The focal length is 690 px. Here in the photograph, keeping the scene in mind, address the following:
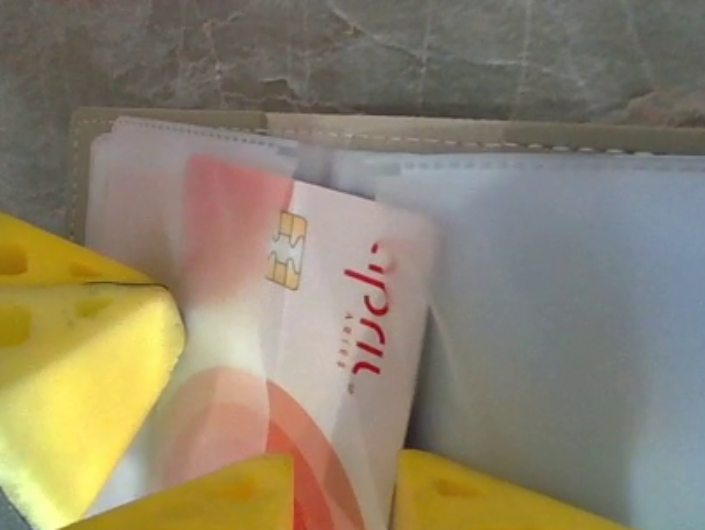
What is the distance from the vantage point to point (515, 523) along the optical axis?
0.240 ft

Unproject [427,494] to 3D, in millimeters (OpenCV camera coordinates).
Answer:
(8, 26, 79)

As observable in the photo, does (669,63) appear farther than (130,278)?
No

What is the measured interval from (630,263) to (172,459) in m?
0.089

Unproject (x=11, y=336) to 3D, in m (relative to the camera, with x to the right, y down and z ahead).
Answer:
(-0.052, 0.011, 0.104)

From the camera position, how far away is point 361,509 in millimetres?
98

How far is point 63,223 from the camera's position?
0.158m

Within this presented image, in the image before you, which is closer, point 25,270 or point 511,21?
point 511,21

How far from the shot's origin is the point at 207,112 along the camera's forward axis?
122 mm

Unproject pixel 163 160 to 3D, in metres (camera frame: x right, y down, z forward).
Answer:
(-0.035, -0.020, 0.126)

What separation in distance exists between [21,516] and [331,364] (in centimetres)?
5.1

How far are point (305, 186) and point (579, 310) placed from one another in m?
0.044

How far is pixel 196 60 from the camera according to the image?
0.122 m

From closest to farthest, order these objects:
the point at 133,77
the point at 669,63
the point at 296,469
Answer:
the point at 669,63 < the point at 296,469 < the point at 133,77

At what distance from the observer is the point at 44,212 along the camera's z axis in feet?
0.536

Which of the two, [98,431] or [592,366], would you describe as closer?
[592,366]

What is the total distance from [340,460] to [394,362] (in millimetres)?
18

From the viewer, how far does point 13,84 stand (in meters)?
0.166

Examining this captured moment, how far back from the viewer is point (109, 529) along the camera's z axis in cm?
7.1

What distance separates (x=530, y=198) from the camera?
0.079m

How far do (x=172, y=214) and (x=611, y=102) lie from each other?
7.8 centimetres

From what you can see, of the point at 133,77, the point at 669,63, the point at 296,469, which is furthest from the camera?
the point at 133,77
